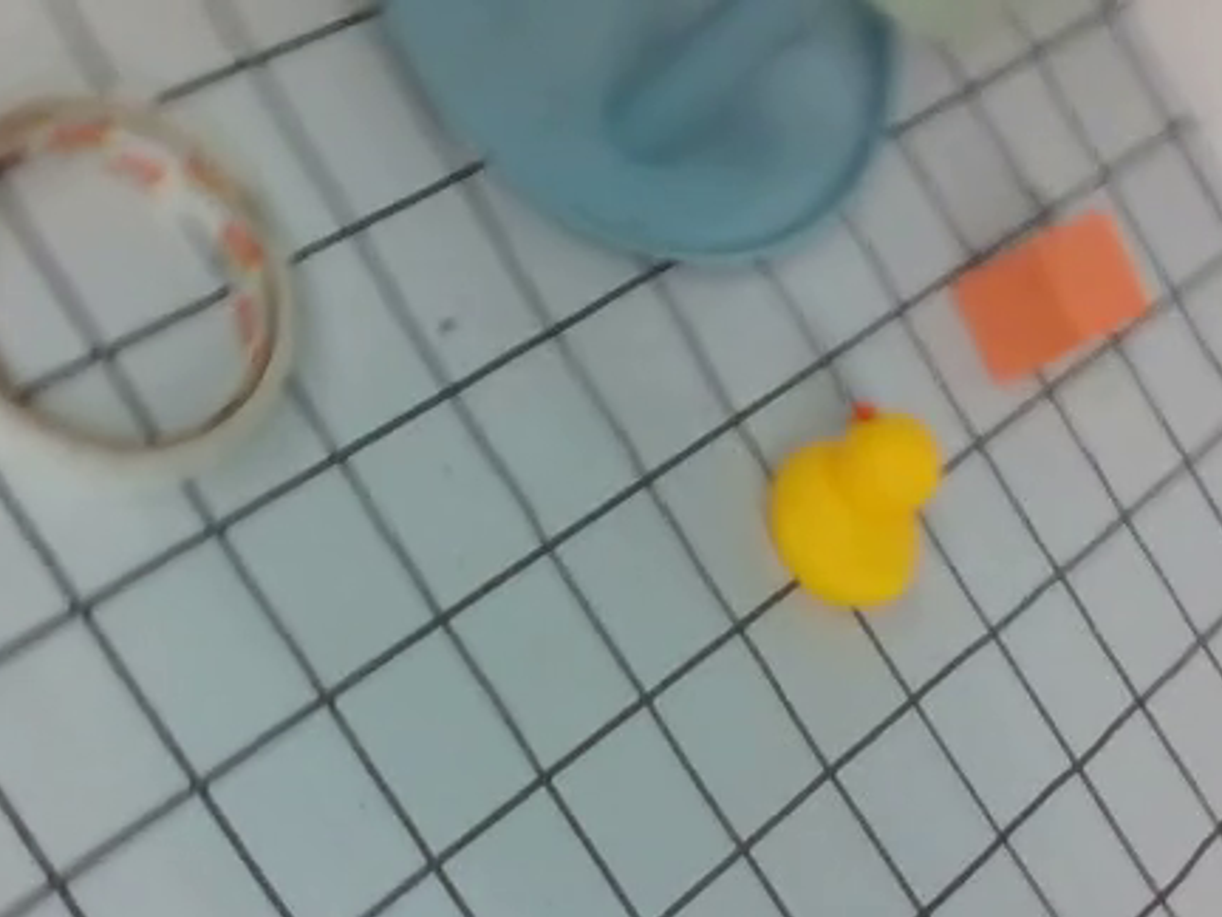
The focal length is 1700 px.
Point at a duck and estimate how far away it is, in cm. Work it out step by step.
Pixel: (844, 508)
Edges: (825, 599), (875, 407)
Span in pixels = sqrt((875 - 825)^2 + (599 - 407)^2) = 198 px
Real span: about 5.6 cm
Depth = focal length * real span / span in pixels = 1700 * 5.6 / 198 = 48.1 cm
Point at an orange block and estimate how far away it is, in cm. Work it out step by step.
Pixel: (1056, 290)
Edges: (1026, 242), (1076, 347)
Span in pixels = sqrt((1076 - 1026)^2 + (347 - 242)^2) = 116 px
Real span: about 3.6 cm
Depth = focal length * real span / span in pixels = 1700 * 3.6 / 116 = 52.8 cm
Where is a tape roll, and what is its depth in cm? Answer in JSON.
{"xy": [134, 142], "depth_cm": 40.7}
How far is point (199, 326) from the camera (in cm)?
41.9
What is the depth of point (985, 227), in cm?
57.4
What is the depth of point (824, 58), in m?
0.548
